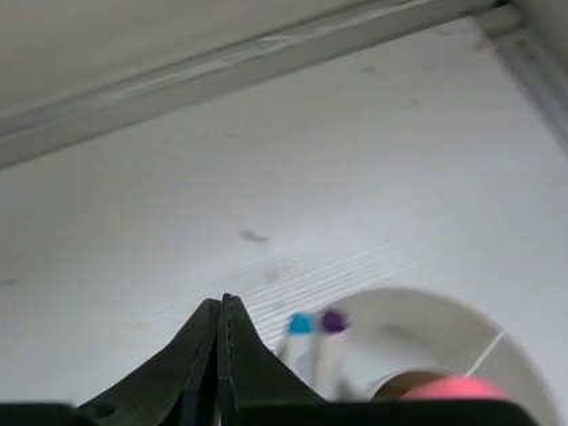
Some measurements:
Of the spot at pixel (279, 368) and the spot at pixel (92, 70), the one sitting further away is the spot at pixel (92, 70).
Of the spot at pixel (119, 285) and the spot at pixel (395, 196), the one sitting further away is the spot at pixel (395, 196).
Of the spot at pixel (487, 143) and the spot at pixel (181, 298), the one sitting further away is the spot at pixel (487, 143).
